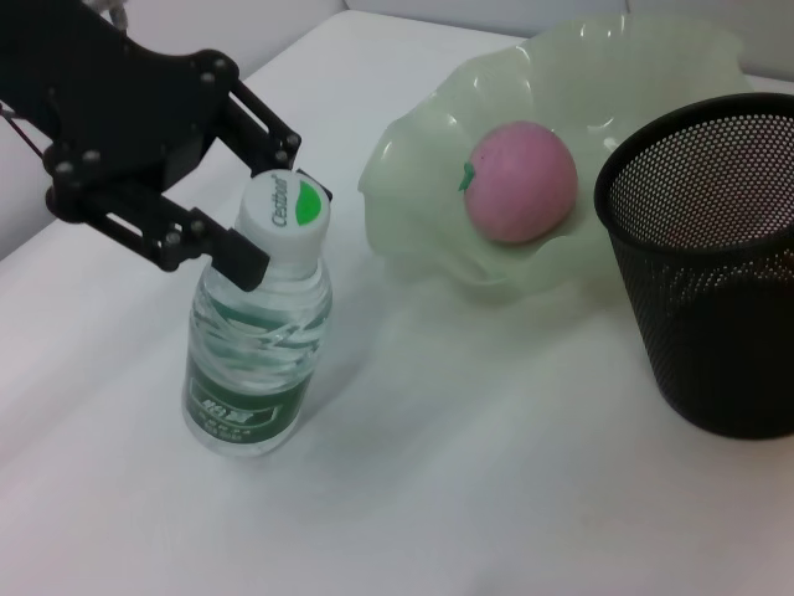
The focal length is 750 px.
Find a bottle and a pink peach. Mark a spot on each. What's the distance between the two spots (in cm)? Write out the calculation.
Bottle: pixel (254, 360), depth: about 31.5 cm
Pink peach: pixel (521, 180), depth: about 39.1 cm
Difference in the image plane: about 15.1 cm
Depth difference = 39.1 - 31.5 = 7.6 cm
Straight-line distance = sqrt(difference in the image plane^2 + depth difference^2) = sqrt(15.1^2 + 7.6^2) = 16.9 cm
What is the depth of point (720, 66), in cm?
38.7
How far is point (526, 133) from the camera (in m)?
0.400
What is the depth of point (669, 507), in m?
0.289
